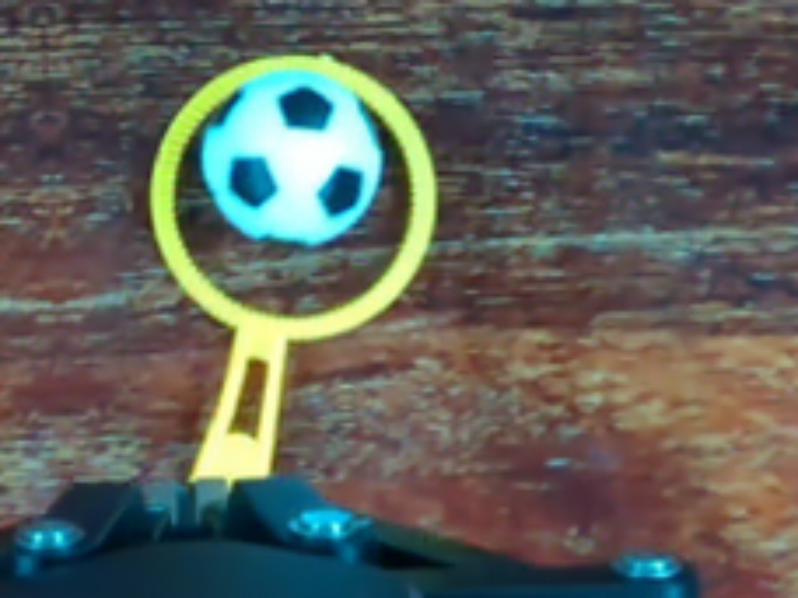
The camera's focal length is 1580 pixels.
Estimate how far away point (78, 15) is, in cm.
32.8
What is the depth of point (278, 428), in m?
0.33
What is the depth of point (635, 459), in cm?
33.1
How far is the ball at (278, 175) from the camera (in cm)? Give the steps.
True size ≈ 3.3 cm
Endpoints: (232, 222), (356, 98)
Size in the image = √((356 - 232)² + (222 - 98)²) = 175 px
Depth = focal length × true size / size in the image = 1580 × 3.3 / 175 = 29.8 cm
